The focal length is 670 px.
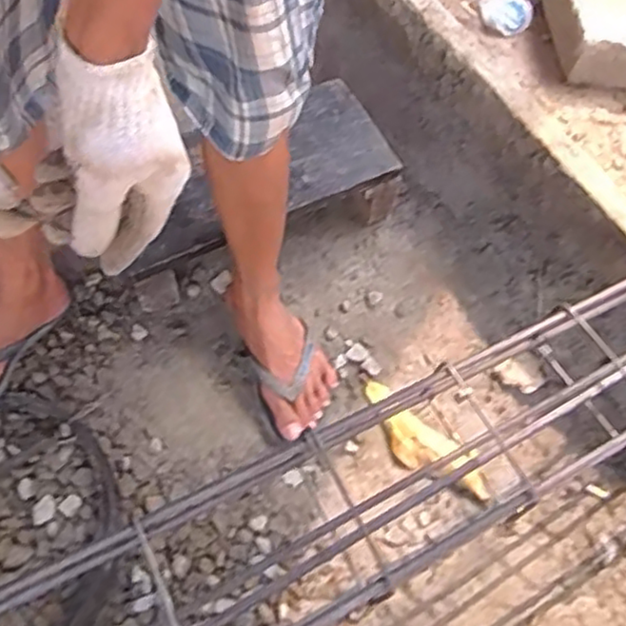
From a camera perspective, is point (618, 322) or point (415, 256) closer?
point (618, 322)

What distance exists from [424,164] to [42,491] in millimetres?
739

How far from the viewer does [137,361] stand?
3.217 feet

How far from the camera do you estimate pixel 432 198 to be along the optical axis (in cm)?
107.9

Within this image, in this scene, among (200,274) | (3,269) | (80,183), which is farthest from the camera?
(200,274)

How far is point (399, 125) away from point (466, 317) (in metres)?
0.344

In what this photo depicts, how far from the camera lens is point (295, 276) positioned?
106.7 cm

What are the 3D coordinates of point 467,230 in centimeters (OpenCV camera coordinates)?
(24.0, -13.2, 105.6)

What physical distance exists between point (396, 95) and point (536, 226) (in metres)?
0.323

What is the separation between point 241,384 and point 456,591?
38.3cm

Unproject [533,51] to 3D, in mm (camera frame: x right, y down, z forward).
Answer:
(393, -468, 1175)

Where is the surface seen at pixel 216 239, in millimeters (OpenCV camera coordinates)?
(-134, -104, 917)

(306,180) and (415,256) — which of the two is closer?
(306,180)

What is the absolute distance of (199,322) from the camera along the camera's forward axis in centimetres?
102.3

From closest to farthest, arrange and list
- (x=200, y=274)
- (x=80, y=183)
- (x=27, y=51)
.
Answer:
(x=80, y=183)
(x=27, y=51)
(x=200, y=274)

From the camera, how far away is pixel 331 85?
1011 mm

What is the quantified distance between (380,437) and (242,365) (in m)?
0.219

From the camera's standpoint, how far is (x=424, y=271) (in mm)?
1068

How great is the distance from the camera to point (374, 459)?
953 millimetres

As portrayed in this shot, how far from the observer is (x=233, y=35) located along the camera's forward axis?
0.574 meters

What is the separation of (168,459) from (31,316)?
26.8 centimetres

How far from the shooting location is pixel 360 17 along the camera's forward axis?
112.4 centimetres

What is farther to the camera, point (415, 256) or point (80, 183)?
point (415, 256)
